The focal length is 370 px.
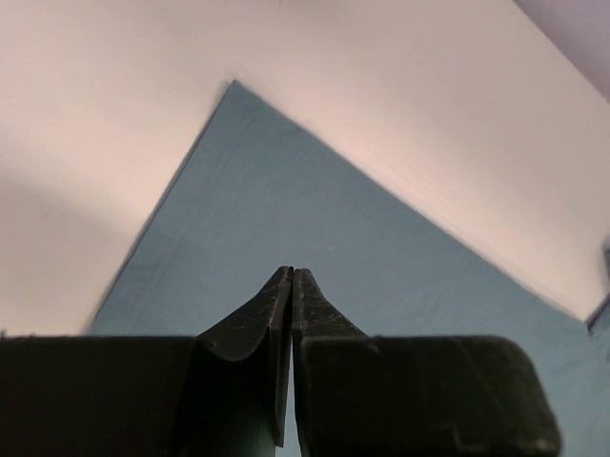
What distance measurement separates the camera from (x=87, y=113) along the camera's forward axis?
0.233 m

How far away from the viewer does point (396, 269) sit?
30.1 cm

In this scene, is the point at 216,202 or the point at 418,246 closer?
the point at 216,202

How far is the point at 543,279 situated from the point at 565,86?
0.177 meters

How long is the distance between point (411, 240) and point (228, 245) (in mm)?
145

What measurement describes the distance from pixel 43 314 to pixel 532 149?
0.401 m

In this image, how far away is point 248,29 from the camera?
10.03 inches

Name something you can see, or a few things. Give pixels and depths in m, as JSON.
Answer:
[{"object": "flat cloth", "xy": [286, 190], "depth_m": 0.272}]

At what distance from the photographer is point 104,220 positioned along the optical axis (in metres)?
0.242

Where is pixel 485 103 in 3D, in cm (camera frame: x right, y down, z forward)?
(15.0, -11.0, 31.1)

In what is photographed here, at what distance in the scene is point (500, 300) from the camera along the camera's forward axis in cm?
33.2

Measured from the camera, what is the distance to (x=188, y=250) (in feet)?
0.843

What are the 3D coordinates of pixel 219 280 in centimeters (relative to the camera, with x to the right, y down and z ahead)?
(-6.2, 3.3, 26.4)

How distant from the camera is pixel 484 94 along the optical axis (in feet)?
1.016

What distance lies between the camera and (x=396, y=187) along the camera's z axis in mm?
295

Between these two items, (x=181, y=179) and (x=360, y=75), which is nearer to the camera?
(x=181, y=179)

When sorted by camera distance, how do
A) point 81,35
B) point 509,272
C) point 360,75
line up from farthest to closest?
point 509,272 > point 360,75 > point 81,35

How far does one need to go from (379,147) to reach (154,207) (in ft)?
0.559
